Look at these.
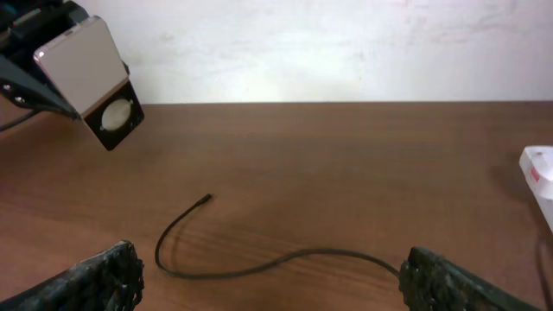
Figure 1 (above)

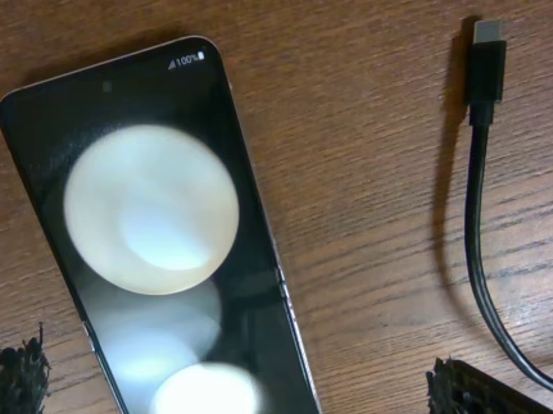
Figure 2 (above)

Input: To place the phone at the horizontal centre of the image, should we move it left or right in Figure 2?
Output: right
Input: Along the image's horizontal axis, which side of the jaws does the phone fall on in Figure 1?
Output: left
